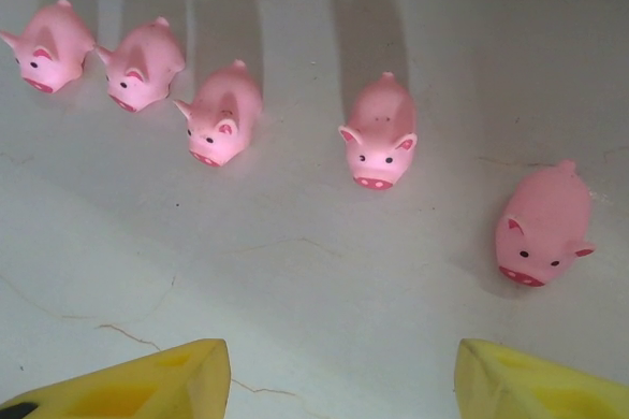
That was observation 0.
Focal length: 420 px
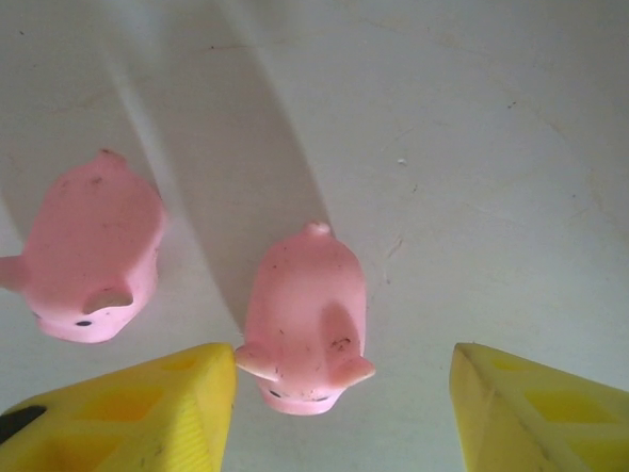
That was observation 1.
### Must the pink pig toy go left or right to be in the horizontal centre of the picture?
right

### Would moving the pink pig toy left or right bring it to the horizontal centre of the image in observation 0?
right

